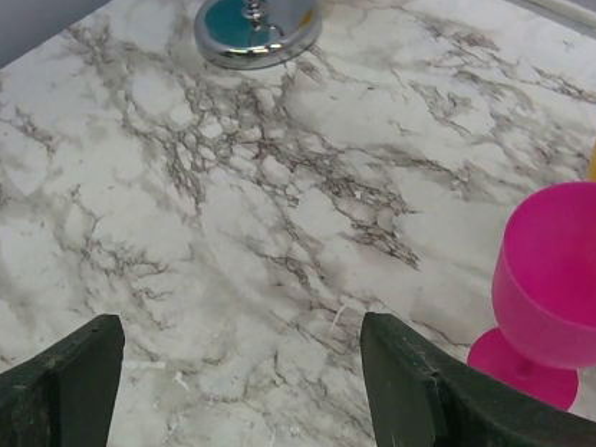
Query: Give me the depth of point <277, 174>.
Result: 53.9 centimetres
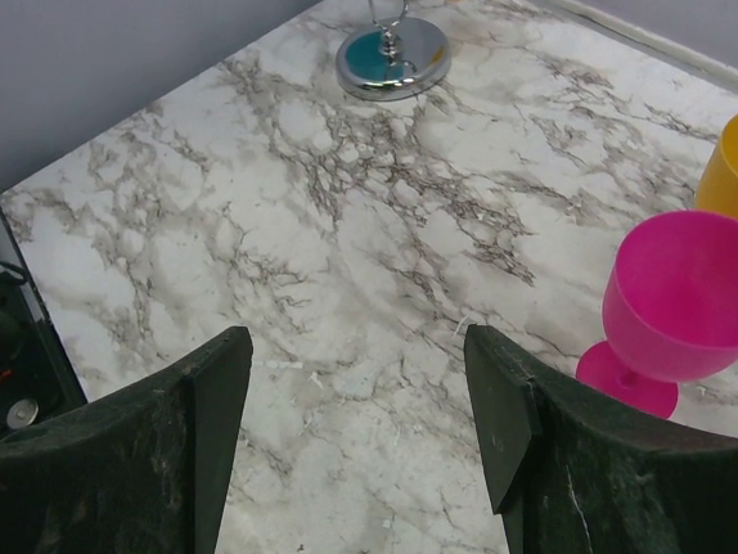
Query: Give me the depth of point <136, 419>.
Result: 8.2 centimetres
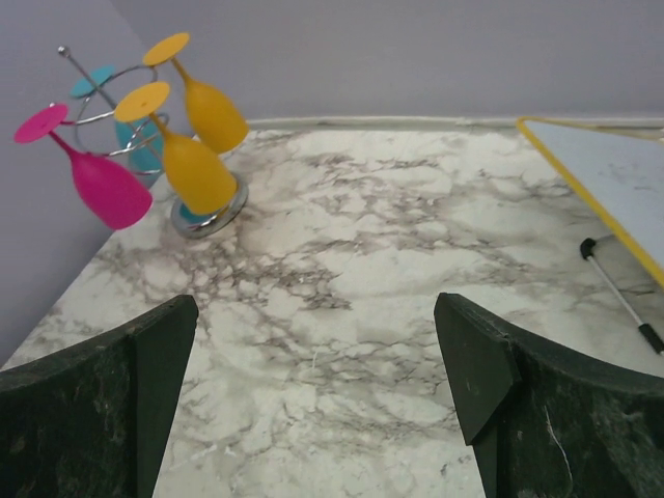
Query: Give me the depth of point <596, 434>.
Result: 6.2 centimetres
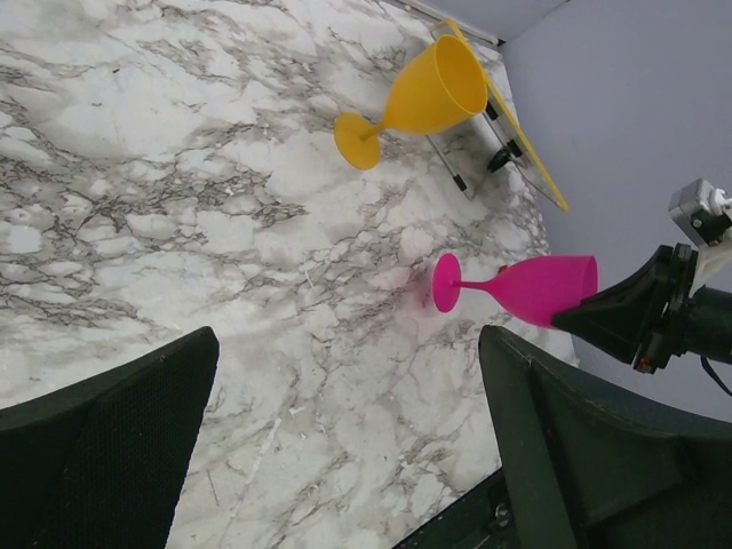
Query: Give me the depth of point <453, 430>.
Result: 58.4 centimetres
